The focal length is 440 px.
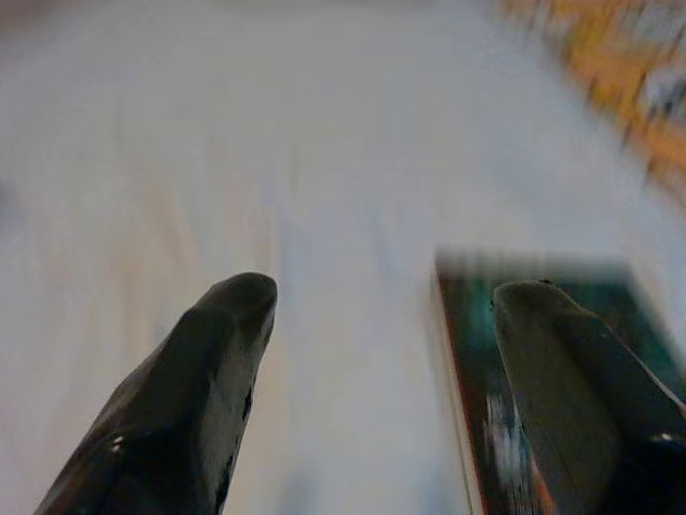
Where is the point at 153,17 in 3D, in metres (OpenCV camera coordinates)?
(-0.363, -0.454, 0.818)

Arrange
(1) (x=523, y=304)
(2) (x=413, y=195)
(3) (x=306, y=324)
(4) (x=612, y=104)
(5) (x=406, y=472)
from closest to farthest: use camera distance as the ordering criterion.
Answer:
(1) (x=523, y=304) → (5) (x=406, y=472) → (3) (x=306, y=324) → (2) (x=413, y=195) → (4) (x=612, y=104)

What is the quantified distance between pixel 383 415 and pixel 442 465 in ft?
0.13

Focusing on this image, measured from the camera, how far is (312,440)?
23.9 cm

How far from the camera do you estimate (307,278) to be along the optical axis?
323 mm

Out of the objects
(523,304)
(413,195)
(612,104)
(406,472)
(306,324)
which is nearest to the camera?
(523,304)

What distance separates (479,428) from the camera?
23.1cm

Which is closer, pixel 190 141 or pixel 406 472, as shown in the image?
pixel 406 472

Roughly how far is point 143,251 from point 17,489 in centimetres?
17.2

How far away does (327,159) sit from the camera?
0.44 metres

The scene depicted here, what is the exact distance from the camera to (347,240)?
35.3 cm

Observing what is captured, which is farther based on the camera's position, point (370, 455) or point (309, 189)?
point (309, 189)

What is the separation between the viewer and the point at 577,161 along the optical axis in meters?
0.44

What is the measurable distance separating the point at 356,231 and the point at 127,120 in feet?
1.05

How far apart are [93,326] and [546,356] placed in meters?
0.29

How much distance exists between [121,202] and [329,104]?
0.874ft

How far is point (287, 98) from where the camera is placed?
0.54 metres

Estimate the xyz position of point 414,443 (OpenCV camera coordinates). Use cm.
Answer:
(3.6, 10.0, 23.7)

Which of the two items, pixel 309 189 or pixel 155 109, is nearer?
pixel 309 189

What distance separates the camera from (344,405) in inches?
9.96

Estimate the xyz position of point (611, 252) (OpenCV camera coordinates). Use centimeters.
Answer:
(20.7, -0.5, 34.2)

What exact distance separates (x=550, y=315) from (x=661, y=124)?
1.720ft

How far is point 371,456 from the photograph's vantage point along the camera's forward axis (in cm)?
23.3
